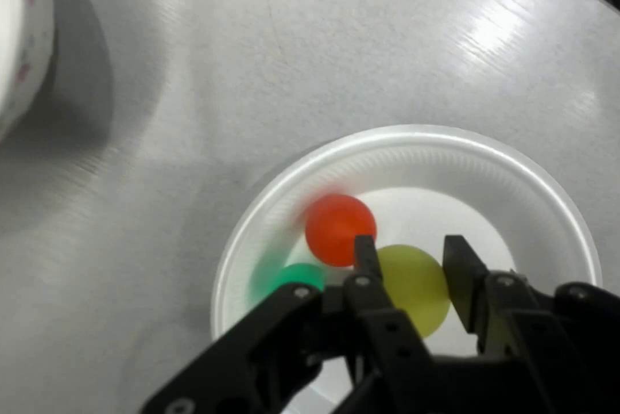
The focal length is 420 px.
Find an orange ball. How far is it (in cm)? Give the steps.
Pixel: (339, 216)
Edge pixels: (313, 253), (361, 202)
Span in the image = √((361 − 313)² + (253 − 202)²) = 70 px
Physical span ≈ 3.8 cm
Depth = focal length × physical span / span in the image = 420 × 3.8 / 70 = 22.8 cm
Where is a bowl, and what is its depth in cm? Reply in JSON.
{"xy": [7, 26], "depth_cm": 15.1}
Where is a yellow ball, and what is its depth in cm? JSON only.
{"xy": [415, 285], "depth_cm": 16.0}
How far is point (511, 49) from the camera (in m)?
0.23
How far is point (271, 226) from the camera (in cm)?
22.8
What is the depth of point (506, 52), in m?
0.23
